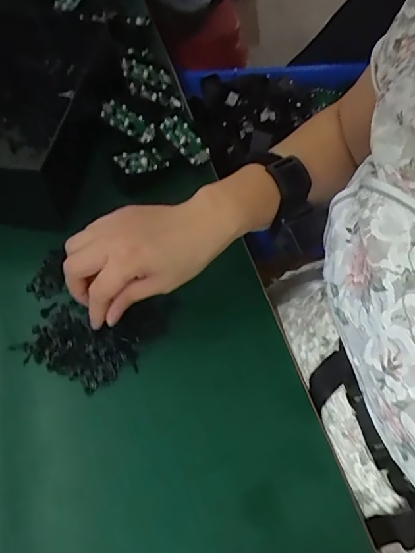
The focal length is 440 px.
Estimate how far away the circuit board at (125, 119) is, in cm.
49.8
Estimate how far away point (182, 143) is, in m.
0.48
